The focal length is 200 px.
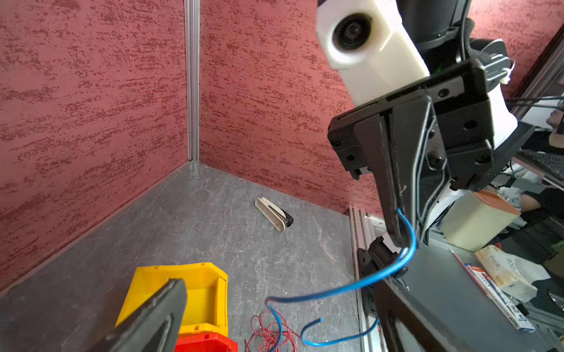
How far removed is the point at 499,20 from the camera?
512 millimetres

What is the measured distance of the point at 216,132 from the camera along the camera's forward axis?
0.846 meters

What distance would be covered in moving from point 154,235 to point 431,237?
100.1cm

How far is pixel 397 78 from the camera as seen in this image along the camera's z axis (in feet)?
0.452

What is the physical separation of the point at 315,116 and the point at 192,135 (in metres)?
0.523

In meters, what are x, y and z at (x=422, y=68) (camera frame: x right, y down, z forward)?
(0.095, -0.066, 0.132)

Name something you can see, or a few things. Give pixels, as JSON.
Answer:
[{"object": "blue cable", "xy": [350, 287]}]

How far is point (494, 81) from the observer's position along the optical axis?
195mm

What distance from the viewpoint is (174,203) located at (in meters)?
0.652

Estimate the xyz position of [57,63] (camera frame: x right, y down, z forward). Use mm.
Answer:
(-421, -197, 374)

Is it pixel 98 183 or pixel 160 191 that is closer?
pixel 98 183

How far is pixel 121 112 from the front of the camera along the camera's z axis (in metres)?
0.531

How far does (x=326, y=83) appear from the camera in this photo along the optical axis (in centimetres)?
66.7

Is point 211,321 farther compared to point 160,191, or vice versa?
point 160,191

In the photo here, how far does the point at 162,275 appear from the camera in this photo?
40.7 cm

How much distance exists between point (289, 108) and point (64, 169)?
0.630m

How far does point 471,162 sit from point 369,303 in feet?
1.666

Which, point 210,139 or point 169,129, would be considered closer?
point 169,129
